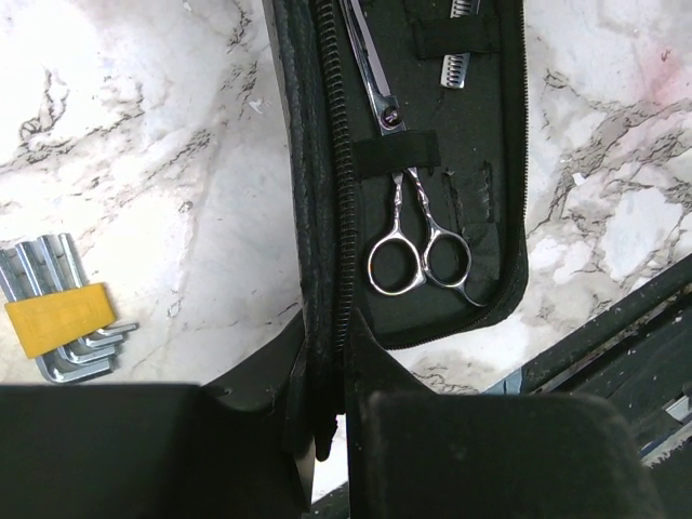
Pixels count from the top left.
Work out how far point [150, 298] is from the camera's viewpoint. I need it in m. ~0.178 metres
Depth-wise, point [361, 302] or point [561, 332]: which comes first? point [361, 302]
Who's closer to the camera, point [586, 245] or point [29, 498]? point [29, 498]
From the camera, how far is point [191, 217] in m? ~0.178 metres
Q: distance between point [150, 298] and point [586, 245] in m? ~0.216 metres
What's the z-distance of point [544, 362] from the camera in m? ~0.235 metres
